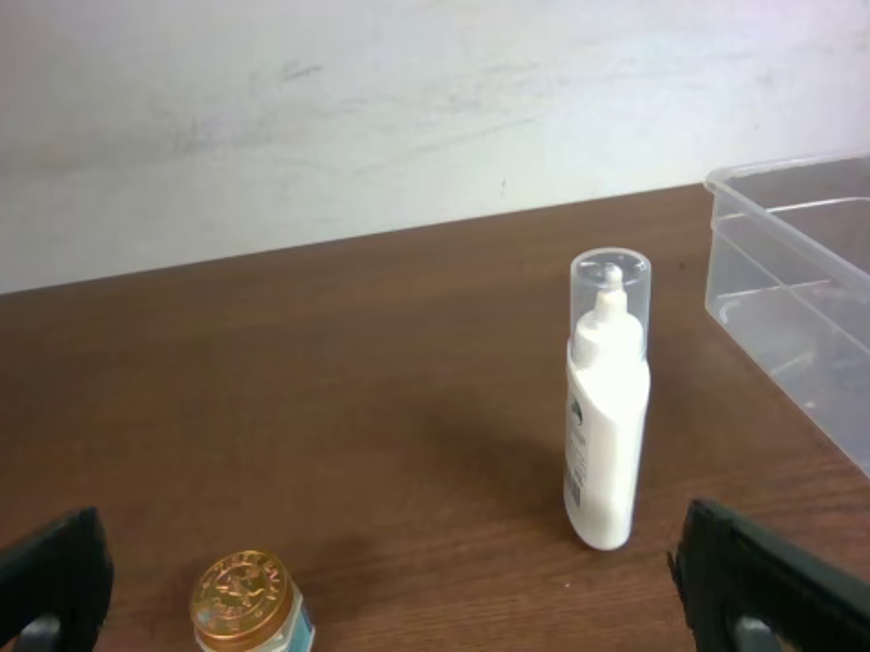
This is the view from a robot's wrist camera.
Q: Which way must the camera pan, left or right, for the container at (841,272) to arrive at the middle of the frame?
A: Right
Q: Reading the image from its left edge, does the bottle at (608,373) come later than the jar at (249,614)?
A: Yes
Q: Going to the jar at (249,614) and then back again, does the gripper move leftward first, in the camera's view?
A: Yes
